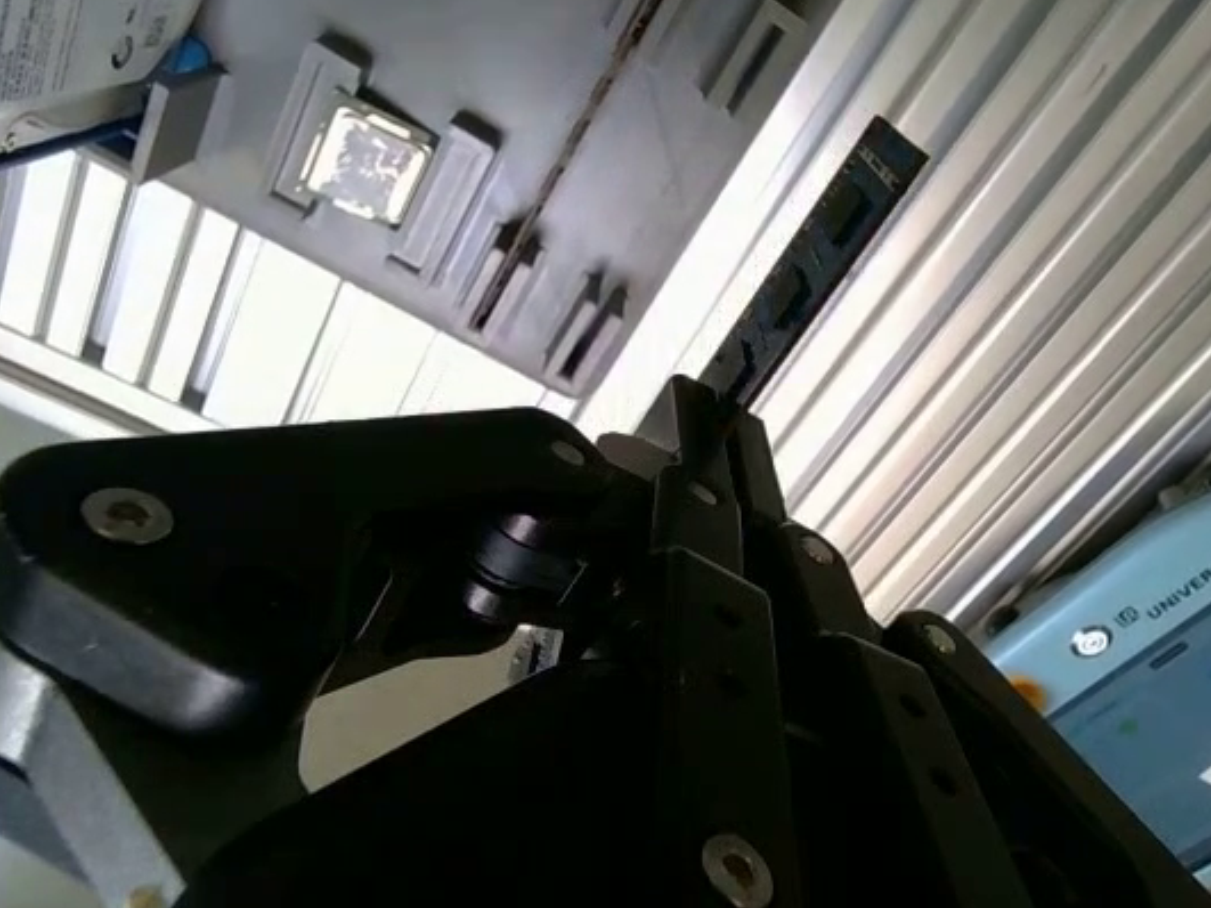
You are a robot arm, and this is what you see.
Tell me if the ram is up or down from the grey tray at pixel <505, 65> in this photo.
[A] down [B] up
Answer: [A] down
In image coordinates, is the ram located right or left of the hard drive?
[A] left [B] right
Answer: [B] right
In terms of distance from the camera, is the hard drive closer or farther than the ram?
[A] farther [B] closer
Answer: [A] farther
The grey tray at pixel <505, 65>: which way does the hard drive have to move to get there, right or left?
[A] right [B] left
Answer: [A] right
